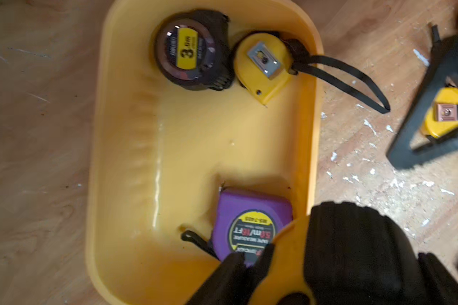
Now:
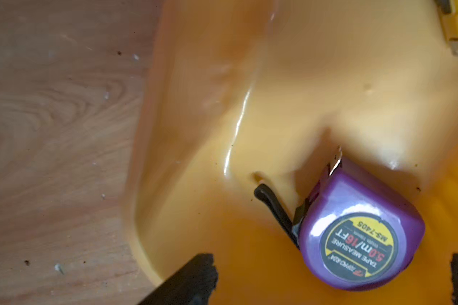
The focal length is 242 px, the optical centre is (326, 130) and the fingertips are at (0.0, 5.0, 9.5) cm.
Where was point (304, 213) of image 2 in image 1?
[214, 230]
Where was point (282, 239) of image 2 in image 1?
[209, 260]
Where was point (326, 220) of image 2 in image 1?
[226, 226]
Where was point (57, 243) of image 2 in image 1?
out of view
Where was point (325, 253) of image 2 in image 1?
[233, 248]
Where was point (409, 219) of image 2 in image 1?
[276, 203]
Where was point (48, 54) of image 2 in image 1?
[13, 208]
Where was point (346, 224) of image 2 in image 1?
[238, 222]
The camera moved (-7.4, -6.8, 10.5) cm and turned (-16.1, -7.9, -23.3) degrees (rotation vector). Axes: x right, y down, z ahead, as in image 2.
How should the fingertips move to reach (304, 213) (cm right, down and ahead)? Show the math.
Same point in image 1: (214, 230)
Lens distortion: small
Without the rotation = (214, 230) rotated by (16.1, 7.9, 23.3) degrees = (242, 116)
Parallax in y = 116 - 213 = -97 px
Pixels from centre = 116 - 130 = -14 px
Depth = (focal length * move down - pixels from centre * move ahead) / parallax = (242 * (-6.8) - (-14) * 10.5) / (-97) = (-1645.6 - (-147)) / (-97) = -1498.6 / (-97) = 15.4 cm
Right of the camera ≈ -1.4 cm
Down from the camera ≈ 5.0 cm
Offset = (right, down, depth) - fingertips = (-1.4, 5.0, 15.4) - (0.0, 5.0, 9.5) = (-1.4, 0.0, 5.9) cm
Would closing now pinch that exact spot? no
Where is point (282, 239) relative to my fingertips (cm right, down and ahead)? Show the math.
Same point in image 1: (209, 260)
Lens distortion: small
Without the rotation = (209, 260) rotated by (16.1, 7.9, 23.3) degrees = (231, 137)
Parallax in y = 137 - 239 = -102 px
Pixels from centre = 137 - 130 = 7 px
Depth = (focal length * move down - pixels from centre * move ahead) / parallax = (242 * (-6.8) - 7 * 10.5) / (-102) = (-1645.6 - 73.5) / (-102) = -1719.1 / (-102) = 16.9 cm
Right of the camera ≈ -3.1 cm
Down from the camera ≈ 7.1 cm
Offset = (right, down, depth) - fingertips = (-3.1, 7.1, 16.9) - (0.0, 5.0, 9.5) = (-3.1, 2.1, 7.4) cm
Would closing now pinch that exact spot? no
